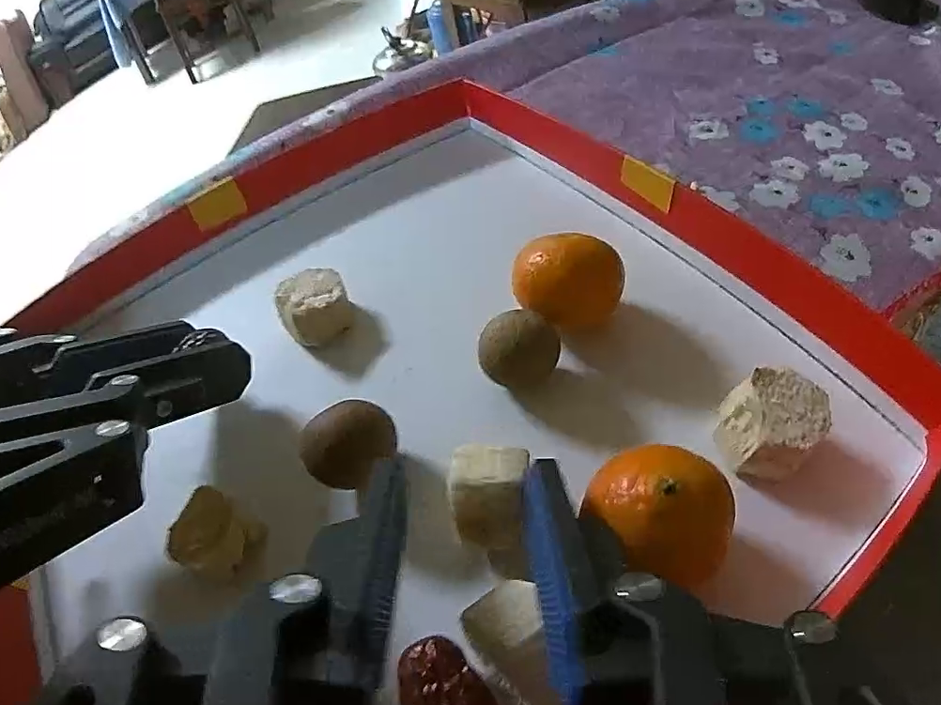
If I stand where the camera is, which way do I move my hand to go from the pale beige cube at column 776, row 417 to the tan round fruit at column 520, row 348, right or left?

left

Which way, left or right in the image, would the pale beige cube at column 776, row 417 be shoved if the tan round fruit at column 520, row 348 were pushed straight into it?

right

